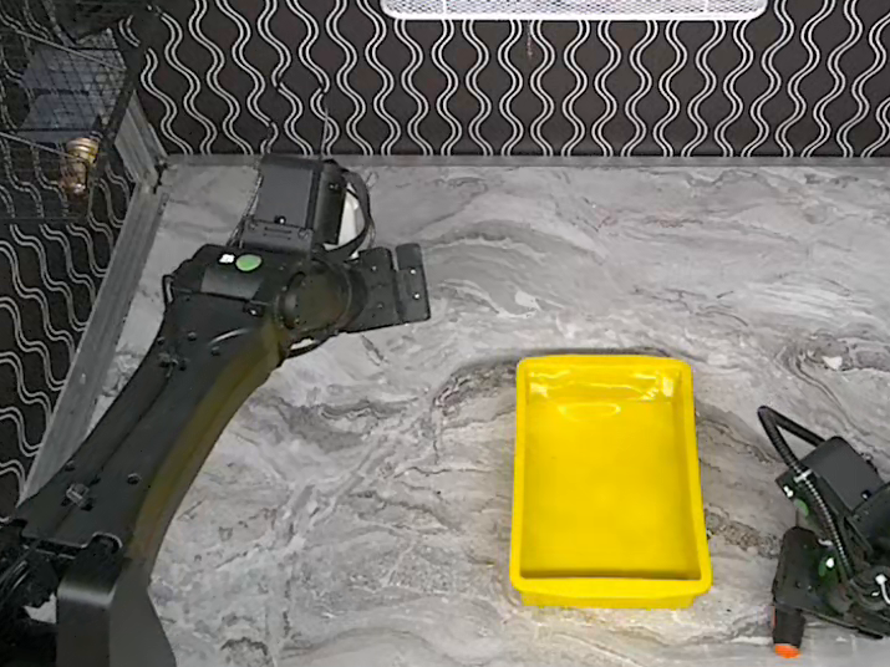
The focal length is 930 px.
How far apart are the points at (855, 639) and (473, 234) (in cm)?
61.3
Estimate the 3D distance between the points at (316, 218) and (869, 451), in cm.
63.1
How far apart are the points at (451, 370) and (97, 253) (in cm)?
48.2
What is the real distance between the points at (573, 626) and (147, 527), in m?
0.494
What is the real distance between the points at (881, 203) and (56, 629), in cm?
104.2
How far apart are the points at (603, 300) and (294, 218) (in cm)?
52.2
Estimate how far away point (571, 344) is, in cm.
105.2
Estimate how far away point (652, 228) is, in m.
1.163
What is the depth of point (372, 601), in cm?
87.7
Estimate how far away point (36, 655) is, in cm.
45.8
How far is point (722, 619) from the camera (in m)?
0.864
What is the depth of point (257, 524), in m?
0.917
